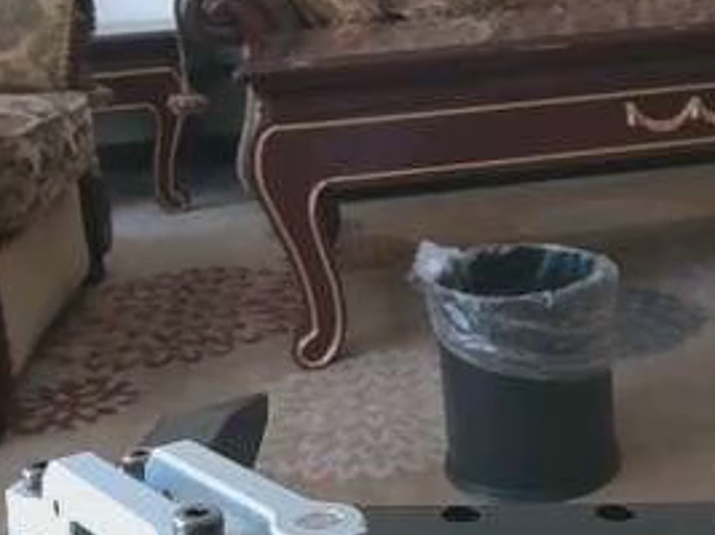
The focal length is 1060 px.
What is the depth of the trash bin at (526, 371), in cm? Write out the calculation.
Actual span ≈ 20.1 cm
Opposite edges: (443, 371), (609, 371)
Span in the image = 609 − 443 = 166 px
Depth = focal length × actual span ÷ span in the image = 1060 × 20.1 ÷ 166 = 128.3 cm
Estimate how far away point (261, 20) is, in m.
2.758
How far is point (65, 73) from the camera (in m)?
2.118
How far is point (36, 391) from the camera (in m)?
1.730
